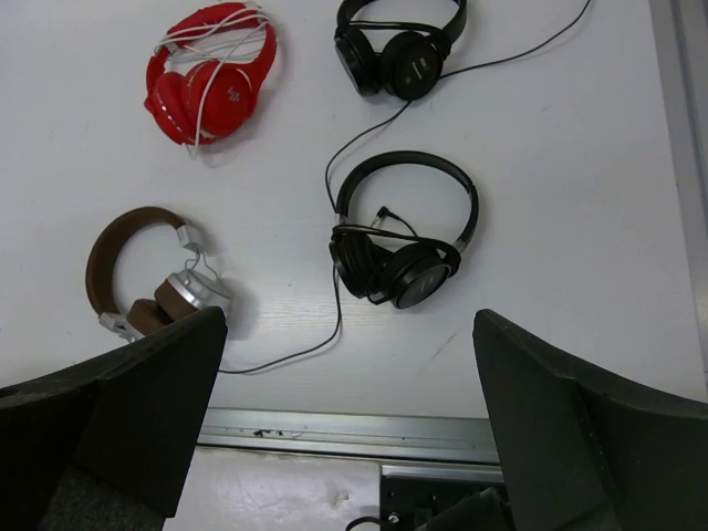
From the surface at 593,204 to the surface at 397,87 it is 24 cm.
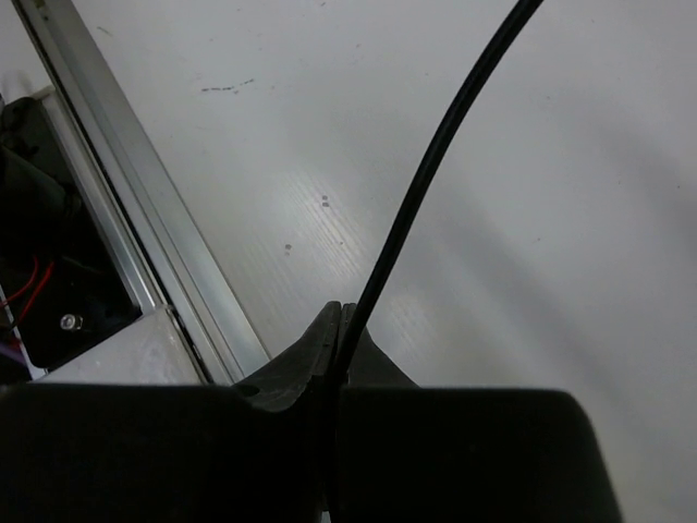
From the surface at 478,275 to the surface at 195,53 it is 27 cm.
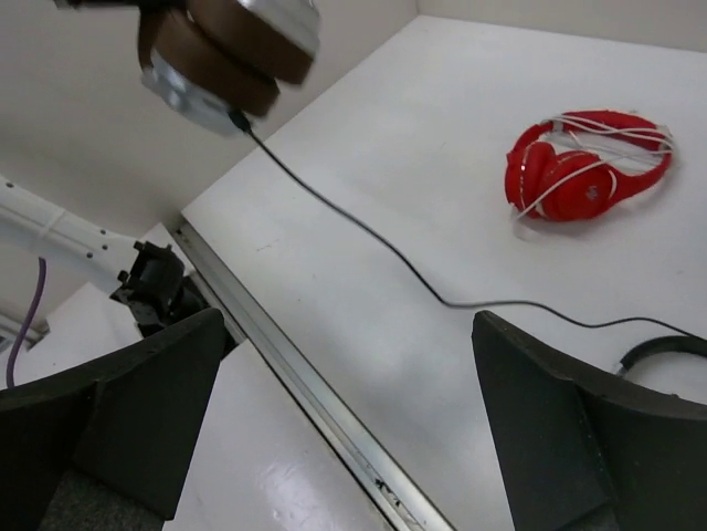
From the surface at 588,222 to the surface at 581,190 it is 6 cm.
